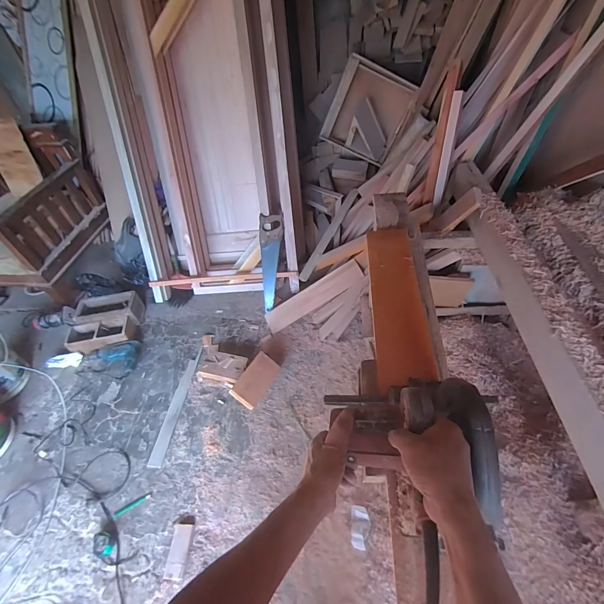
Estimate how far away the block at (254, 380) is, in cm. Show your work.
Edge pixels: (272, 359), (239, 402)
True span ~ 23.8 cm
Apparent span = sqrt((272 - 239)**2 + (402 - 359)**2) = 54 px
Focal length ~ 330 px
Depth = focal length * true span / apparent span = 330 * 23.8 / 54 = 145.4 cm
